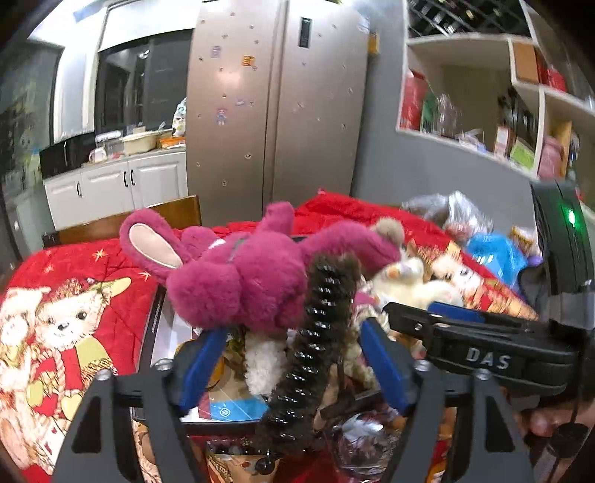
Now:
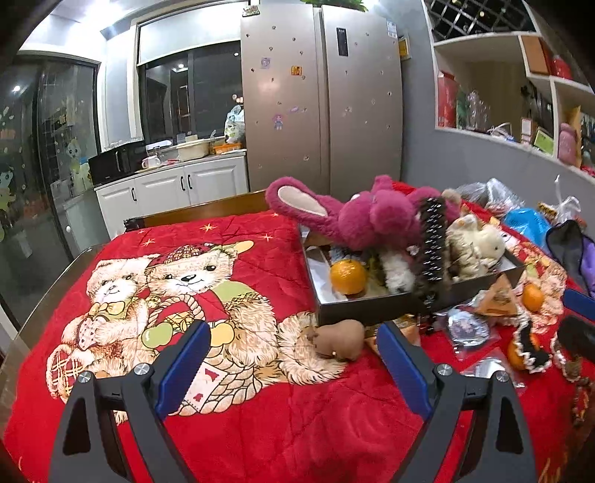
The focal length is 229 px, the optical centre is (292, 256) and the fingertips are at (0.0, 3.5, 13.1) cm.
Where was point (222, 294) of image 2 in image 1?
[82, 355]
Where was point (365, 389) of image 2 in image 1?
out of view
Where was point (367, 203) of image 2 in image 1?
[218, 264]
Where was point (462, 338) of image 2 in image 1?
[356, 465]
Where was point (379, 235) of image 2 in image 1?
[231, 318]
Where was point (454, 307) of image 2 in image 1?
[356, 416]
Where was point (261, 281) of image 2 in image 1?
[118, 343]
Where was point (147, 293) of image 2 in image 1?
[33, 340]
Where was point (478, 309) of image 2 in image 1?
[393, 421]
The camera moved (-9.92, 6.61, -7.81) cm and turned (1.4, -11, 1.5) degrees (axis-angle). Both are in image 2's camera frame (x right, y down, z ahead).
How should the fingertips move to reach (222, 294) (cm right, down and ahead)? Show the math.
Same point in image 1: (82, 355)
Lens distortion: too large to triangulate
Depth ≈ 25.1 cm
Right of the camera ≈ -8.0 cm
Down from the camera ≈ 4.4 cm
From the fingertips = (right, down, depth) - fingertips = (-8.0, 4.4, 25.1) - (0.0, 3.5, 13.1) = (-8.0, 0.9, 12.0) cm
Between the fingers? no
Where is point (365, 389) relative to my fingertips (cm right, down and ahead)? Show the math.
Same point in image 1: out of view, so can't triangulate
Depth ≈ 14.9 cm
Right of the camera ≈ 5.6 cm
Down from the camera ≈ 10.3 cm
From the fingertips = (right, down, depth) - fingertips = (5.6, 10.3, 14.9) - (0.0, 3.5, 13.1) = (5.6, 6.8, 1.8) cm
Between the fingers? no
